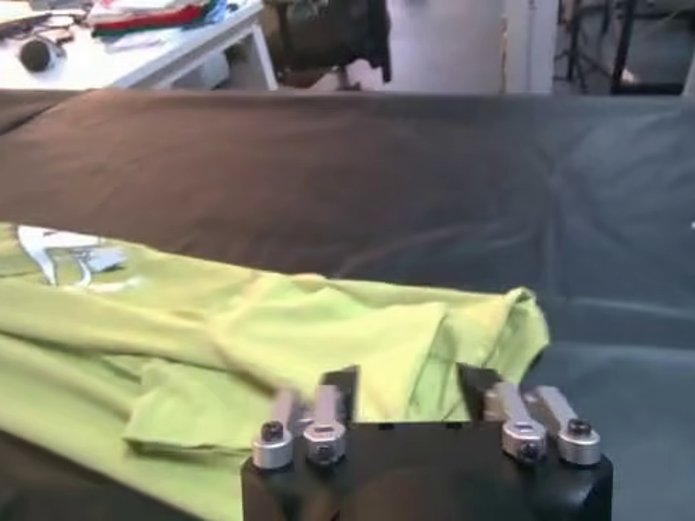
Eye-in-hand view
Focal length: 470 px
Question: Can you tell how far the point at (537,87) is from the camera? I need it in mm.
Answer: ~1142 mm

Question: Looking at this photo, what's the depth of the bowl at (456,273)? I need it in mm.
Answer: I can't see the bowl here.

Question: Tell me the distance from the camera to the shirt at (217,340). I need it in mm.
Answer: ~333 mm

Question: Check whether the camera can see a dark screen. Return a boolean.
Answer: false

